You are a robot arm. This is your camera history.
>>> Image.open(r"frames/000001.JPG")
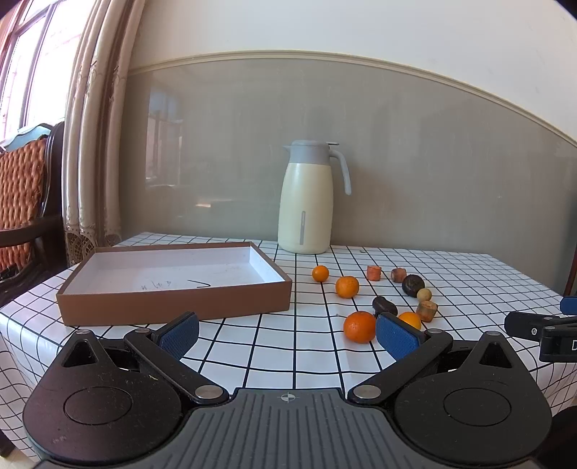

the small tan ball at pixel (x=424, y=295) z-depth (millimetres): 413
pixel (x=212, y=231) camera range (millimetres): 786
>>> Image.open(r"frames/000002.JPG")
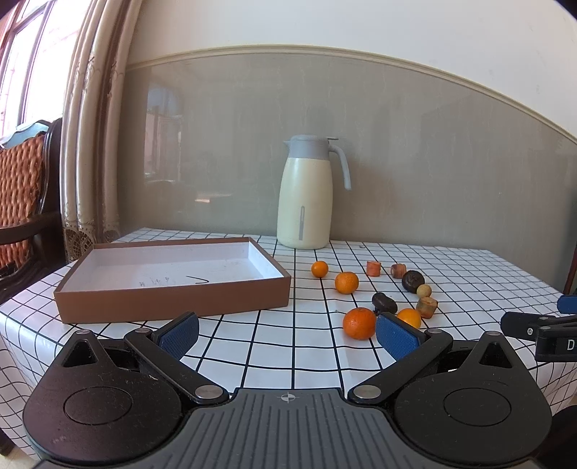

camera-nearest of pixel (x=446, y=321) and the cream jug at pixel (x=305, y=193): pixel (x=446, y=321)
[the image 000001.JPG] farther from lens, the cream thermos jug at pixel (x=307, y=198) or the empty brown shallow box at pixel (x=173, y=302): cream thermos jug
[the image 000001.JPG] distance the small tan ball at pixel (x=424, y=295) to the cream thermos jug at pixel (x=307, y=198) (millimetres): 340
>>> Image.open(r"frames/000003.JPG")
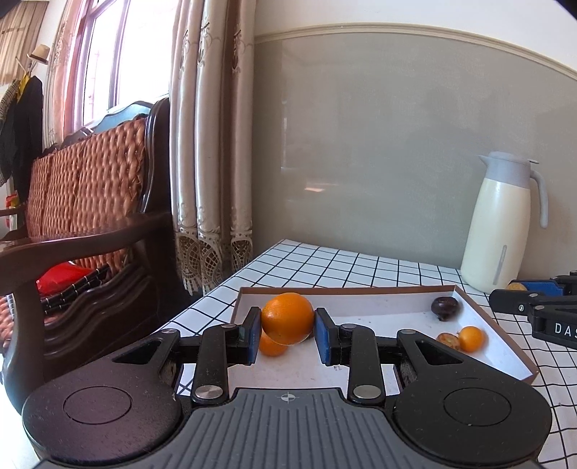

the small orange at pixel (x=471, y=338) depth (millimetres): 275
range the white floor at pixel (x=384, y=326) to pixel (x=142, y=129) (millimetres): 771
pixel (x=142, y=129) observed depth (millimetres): 639
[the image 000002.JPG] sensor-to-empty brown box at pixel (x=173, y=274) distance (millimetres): 449
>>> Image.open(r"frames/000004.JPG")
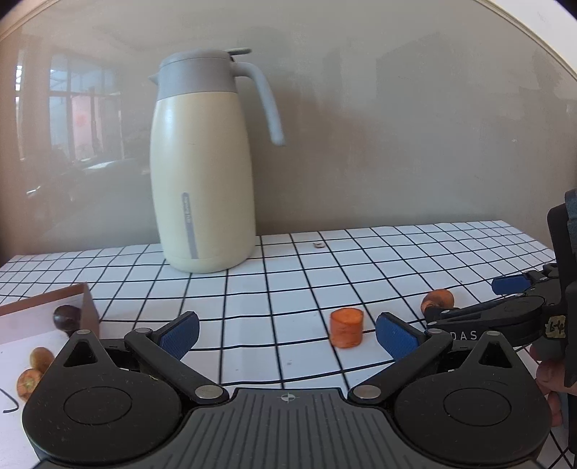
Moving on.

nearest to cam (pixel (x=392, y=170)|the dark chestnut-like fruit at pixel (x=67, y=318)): dark chestnut-like fruit at pixel (x=67, y=318)
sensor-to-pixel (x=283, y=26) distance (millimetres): 323
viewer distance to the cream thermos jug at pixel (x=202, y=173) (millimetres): 278
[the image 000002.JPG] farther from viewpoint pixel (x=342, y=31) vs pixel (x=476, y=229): pixel (x=476, y=229)
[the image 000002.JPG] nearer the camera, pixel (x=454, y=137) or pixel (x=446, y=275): pixel (x=446, y=275)
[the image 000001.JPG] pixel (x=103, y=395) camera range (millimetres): 49
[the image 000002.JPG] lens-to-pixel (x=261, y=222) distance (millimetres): 774
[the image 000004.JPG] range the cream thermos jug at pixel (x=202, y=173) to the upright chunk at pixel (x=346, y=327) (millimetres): 215
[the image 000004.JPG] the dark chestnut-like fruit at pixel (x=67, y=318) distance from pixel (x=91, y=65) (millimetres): 420
